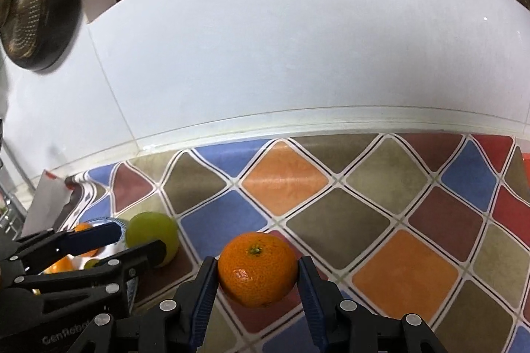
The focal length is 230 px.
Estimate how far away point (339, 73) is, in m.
0.19
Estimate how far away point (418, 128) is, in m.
0.19
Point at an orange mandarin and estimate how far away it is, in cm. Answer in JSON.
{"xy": [257, 269], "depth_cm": 10.1}
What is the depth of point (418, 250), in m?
0.14
